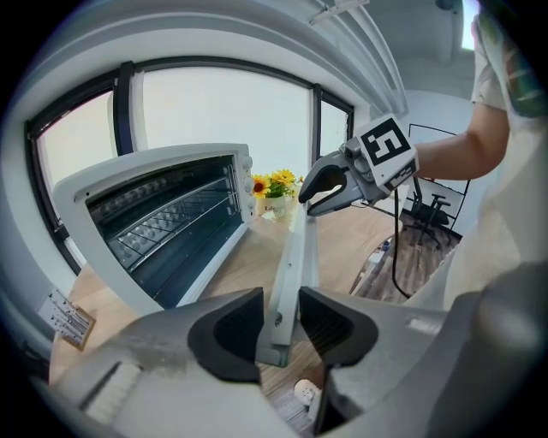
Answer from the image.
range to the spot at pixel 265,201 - 19.9 in
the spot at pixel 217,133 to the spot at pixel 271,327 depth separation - 28.6 in
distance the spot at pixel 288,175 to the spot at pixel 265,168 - 30.5 in
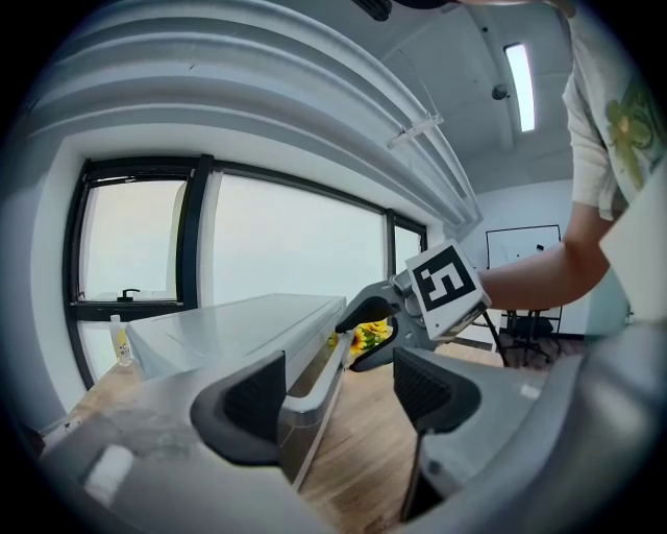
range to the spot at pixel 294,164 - 34.7 in
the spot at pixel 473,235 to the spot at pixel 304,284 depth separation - 35.6 in
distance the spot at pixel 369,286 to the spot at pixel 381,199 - 55.9 in
